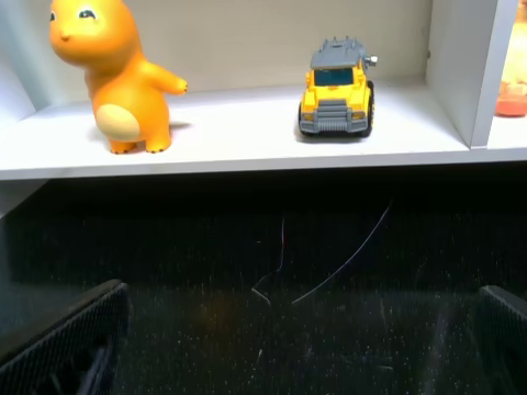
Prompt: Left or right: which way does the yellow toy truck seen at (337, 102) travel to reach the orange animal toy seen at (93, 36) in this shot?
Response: Left

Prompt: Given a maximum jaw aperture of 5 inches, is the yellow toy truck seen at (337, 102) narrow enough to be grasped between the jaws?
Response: Yes

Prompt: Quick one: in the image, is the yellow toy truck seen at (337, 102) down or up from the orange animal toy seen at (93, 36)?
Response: Down

